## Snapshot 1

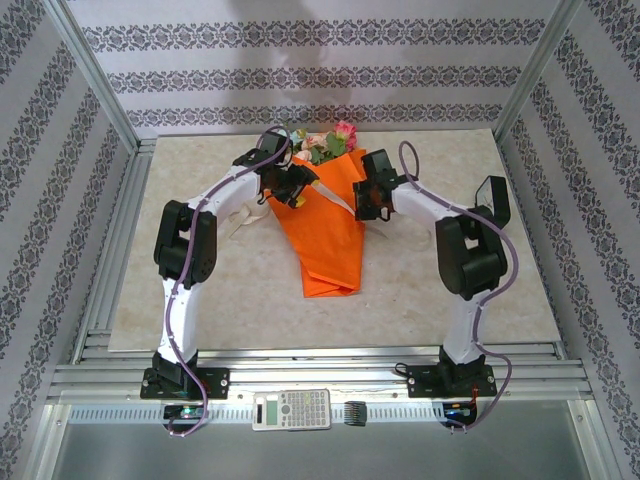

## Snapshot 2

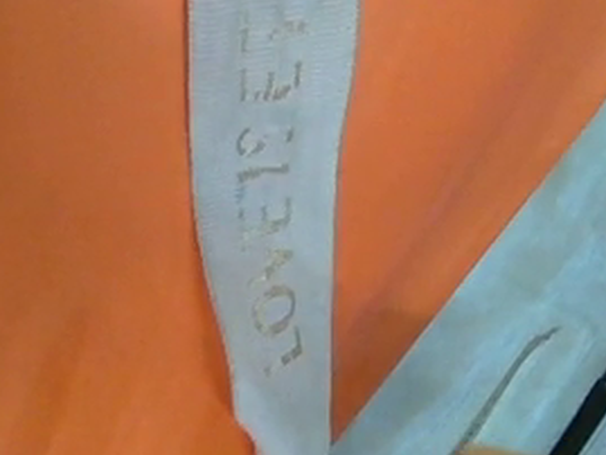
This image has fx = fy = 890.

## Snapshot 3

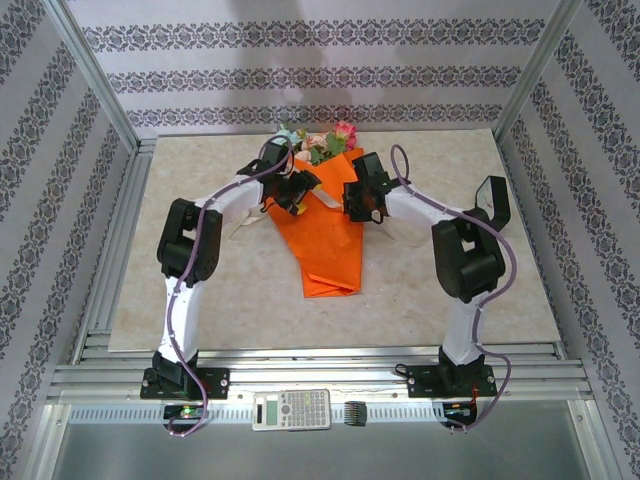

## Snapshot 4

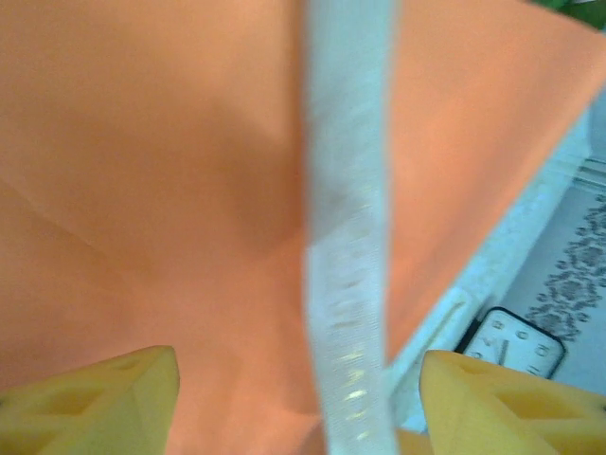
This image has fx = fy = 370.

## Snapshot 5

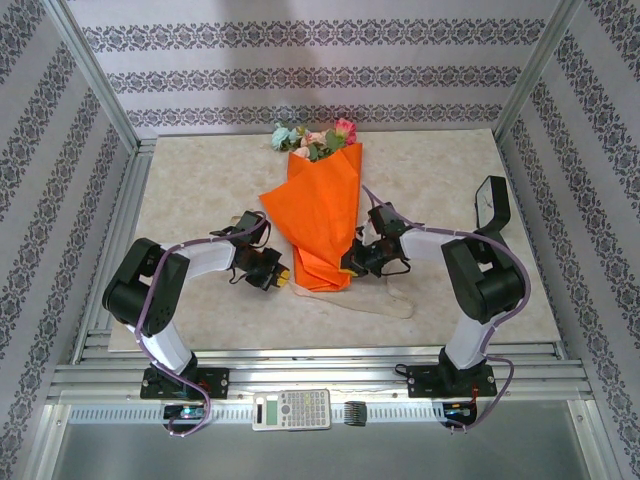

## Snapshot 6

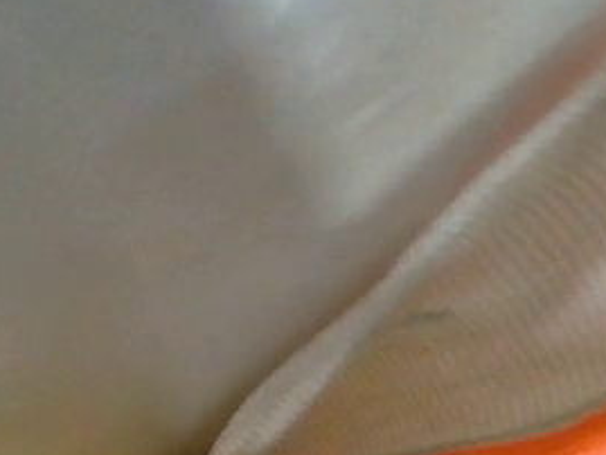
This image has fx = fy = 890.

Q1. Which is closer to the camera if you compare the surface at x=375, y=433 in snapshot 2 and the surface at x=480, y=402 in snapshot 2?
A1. the surface at x=375, y=433 in snapshot 2

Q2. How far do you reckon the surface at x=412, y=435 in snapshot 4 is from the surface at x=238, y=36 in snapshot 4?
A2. 6.6 in

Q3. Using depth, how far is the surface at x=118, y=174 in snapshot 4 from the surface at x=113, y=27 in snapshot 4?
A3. 1.3 in

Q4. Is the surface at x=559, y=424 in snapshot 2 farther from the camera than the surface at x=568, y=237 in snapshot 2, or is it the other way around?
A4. the surface at x=559, y=424 in snapshot 2

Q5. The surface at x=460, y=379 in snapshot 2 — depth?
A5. 15.0 in

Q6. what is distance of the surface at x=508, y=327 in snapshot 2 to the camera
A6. 15.6 in

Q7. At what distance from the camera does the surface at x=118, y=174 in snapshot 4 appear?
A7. 3.7 in

